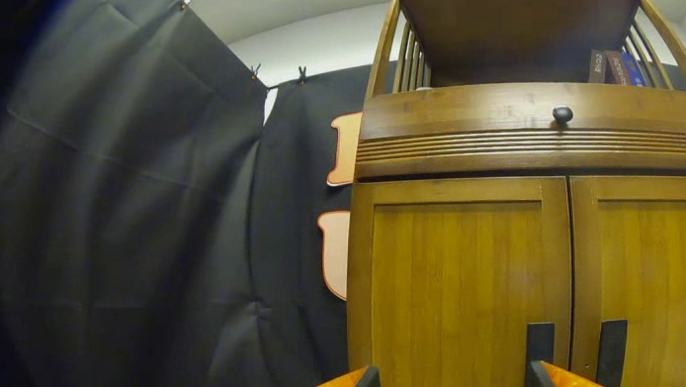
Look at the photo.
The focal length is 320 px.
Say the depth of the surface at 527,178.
approx. 32.8 cm

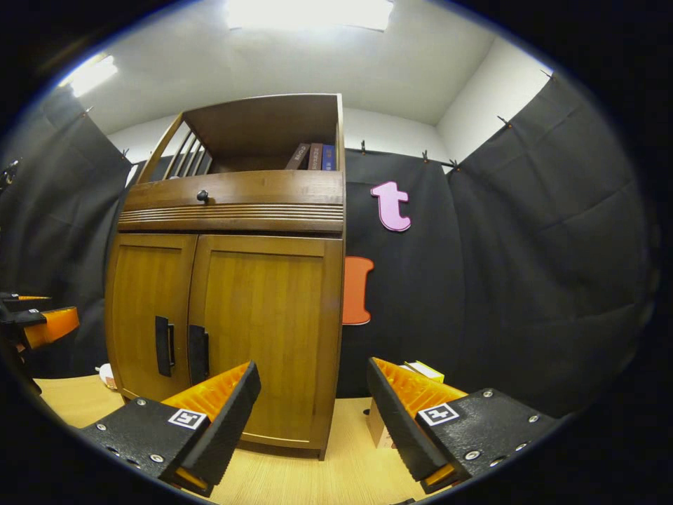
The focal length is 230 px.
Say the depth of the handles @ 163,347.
approx. 29.8 cm

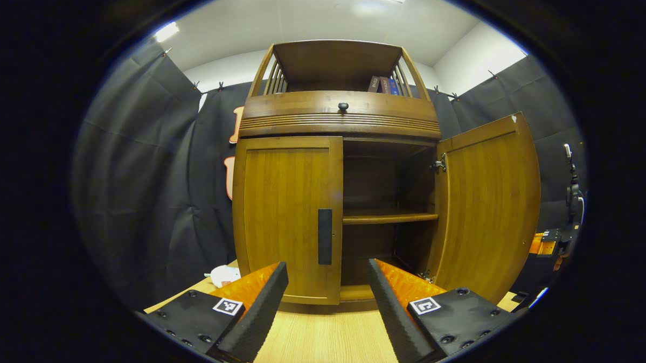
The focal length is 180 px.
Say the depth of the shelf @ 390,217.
approx. 40.3 cm

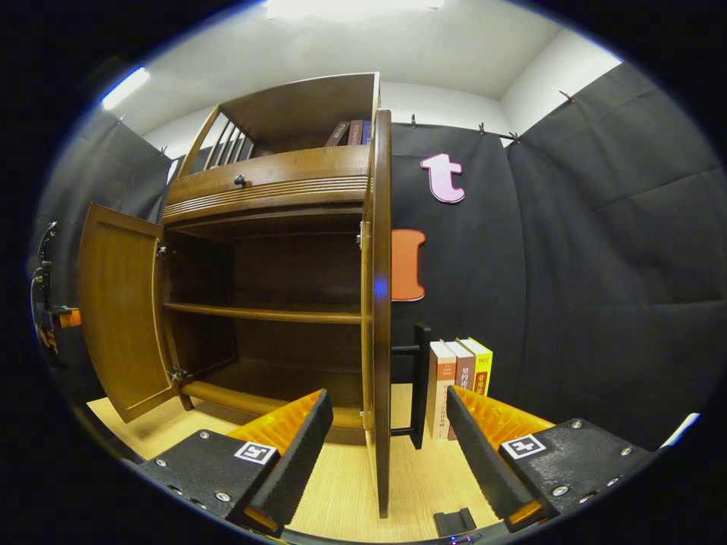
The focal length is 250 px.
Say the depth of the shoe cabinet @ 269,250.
approx. 89.9 cm

